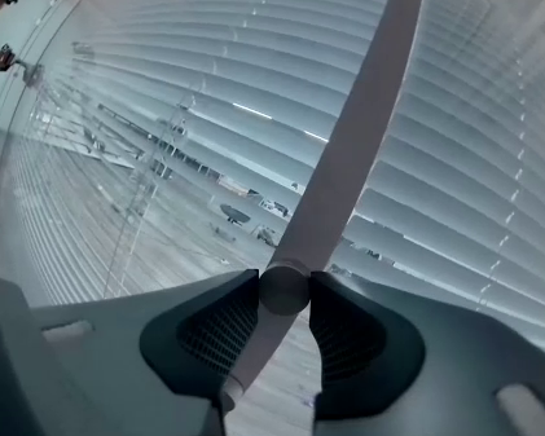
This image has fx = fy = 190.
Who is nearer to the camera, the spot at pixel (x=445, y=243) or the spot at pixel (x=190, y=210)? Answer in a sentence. Of the spot at pixel (x=445, y=243) and the spot at pixel (x=190, y=210), nearest the camera position is the spot at pixel (x=445, y=243).
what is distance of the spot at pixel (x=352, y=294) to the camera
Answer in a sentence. The spot at pixel (x=352, y=294) is at a depth of 3.1 inches.
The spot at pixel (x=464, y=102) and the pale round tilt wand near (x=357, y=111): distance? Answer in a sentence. A straight line from the spot at pixel (x=464, y=102) to the pale round tilt wand near (x=357, y=111) would be 4.6 inches long.
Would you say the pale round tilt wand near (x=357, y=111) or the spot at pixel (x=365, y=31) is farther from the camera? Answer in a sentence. As for the pale round tilt wand near (x=357, y=111) and the spot at pixel (x=365, y=31), the farther away is the spot at pixel (x=365, y=31).
